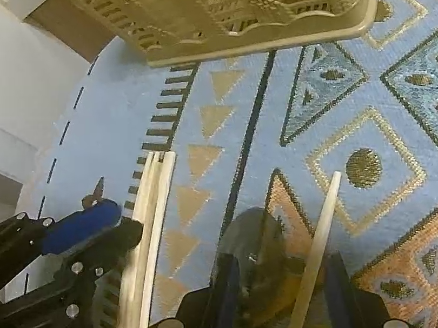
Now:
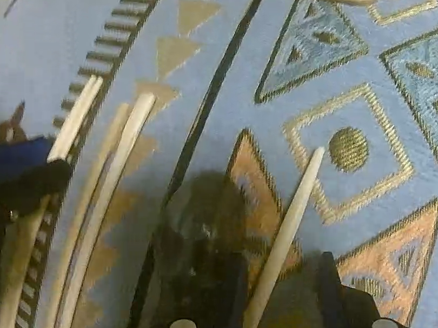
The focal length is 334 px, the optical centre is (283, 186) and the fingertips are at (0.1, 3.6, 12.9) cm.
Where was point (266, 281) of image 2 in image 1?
[304, 294]
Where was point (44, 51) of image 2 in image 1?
[111, 133]
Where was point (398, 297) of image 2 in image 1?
[428, 295]
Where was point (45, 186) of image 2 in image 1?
[120, 244]
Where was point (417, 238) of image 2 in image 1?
out of view
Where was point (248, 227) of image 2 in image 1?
[287, 251]
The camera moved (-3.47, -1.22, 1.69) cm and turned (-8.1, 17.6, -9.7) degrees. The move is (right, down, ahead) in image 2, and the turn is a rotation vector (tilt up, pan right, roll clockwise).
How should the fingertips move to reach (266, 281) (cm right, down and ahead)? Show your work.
Match in image 1: (304, 294)
Lens distortion: small
Corrected for the turn = (304, 294) rotated by (8.1, -17.6, 9.7) degrees = (186, 240)
Parallax in x = 186 - 266 = -80 px
Pixels from centre = 186 - 283 = -97 px
Depth = (focal length · move right - pixels from centre · move ahead) / parallax = (334 · (-3.47) - (-97) · 1.69) / (-80) = (-1158.98 - (-163.93)) / (-80) = -995.05 / (-80) = 12.4 cm
Right of the camera = (x - centre x) · depth / focal length = (266 - 283) · 12.4 / 334 = -0.6 cm
Down from the camera = (y - centre y) · depth / focal length = (281 - 186) · 12.4 / 334 = 3.5 cm
Offset = (right, down, depth) - fingertips = (-0.6, 3.5, 12.4) - (0.1, 3.6, 12.9) = (-0.7, -0.1, -0.5) cm
Between the fingers? yes
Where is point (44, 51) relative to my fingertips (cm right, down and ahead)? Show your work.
Match in image 1: (111, 133)
Lens distortion: too large to triangulate
Estimated depth ≈ 16.6 cm
Right of the camera ≈ -15.8 cm
Down from the camera ≈ -9.0 cm
Offset = (right, down, depth) - fingertips = (-15.8, -9.0, 16.6) - (0.1, 3.6, 12.9) = (-15.9, -12.6, 3.7) cm
Between the fingers? no
